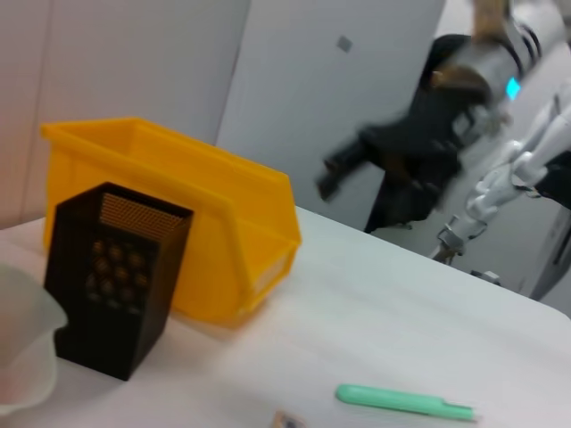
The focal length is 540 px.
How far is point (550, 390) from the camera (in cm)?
54.6
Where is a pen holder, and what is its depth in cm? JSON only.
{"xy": [119, 238], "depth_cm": 34.3}
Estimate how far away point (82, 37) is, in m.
0.54
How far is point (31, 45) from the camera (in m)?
0.48
